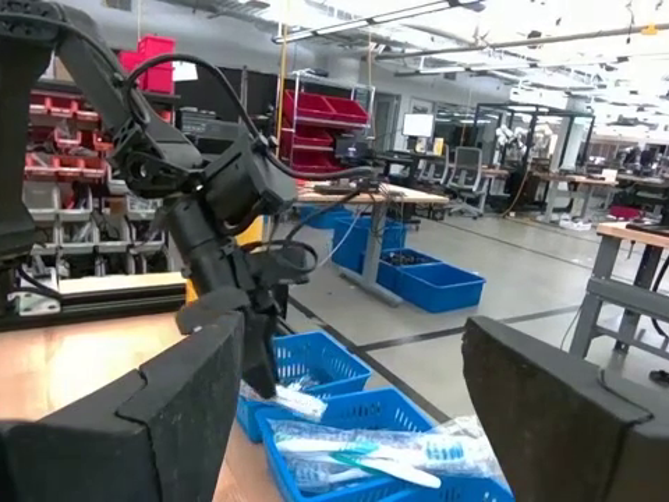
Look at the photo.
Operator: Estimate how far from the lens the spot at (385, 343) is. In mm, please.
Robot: Approximately 2496 millimeters
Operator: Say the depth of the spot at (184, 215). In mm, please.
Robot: Approximately 424 millimeters
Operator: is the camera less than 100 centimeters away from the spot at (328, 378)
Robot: Yes
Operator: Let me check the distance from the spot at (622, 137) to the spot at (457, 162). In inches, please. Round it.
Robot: Approximately 67 inches
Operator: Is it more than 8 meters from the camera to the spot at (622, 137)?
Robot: No
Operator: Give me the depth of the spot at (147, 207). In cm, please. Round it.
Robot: Approximately 210 centimeters
